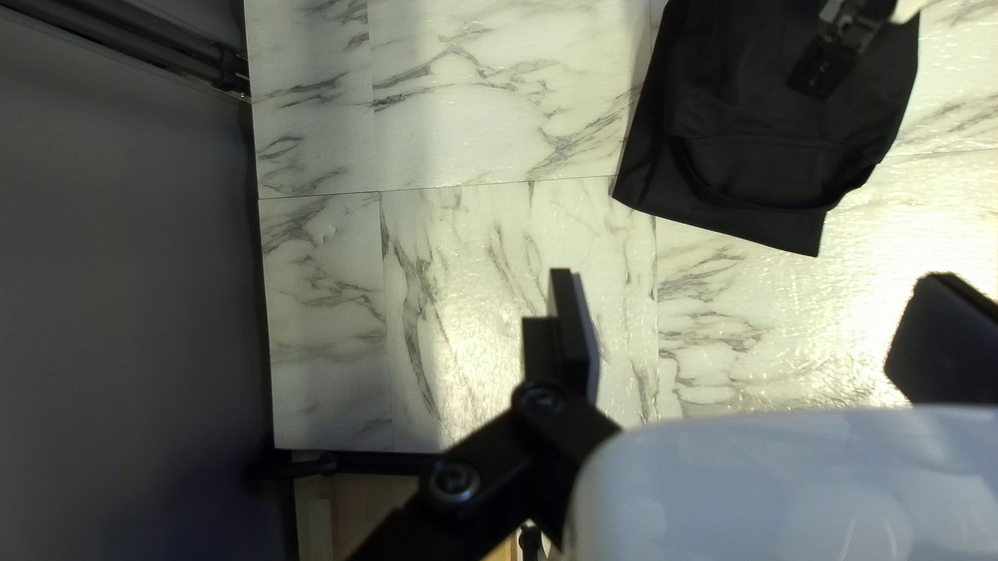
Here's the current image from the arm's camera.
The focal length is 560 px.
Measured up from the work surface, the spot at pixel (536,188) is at 0.0 inches.
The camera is 24.1 inches above the work surface.
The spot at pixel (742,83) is 0.7 inches above the work surface.
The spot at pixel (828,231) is 0.0 inches above the work surface.
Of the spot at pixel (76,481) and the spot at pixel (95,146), the spot at pixel (95,146) is lower.
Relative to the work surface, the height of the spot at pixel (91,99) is 7.4 inches.
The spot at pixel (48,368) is 9.9 inches above the work surface.
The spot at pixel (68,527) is 9.8 inches above the work surface.
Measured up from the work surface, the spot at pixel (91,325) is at 8.3 inches.
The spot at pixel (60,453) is 9.8 inches above the work surface.
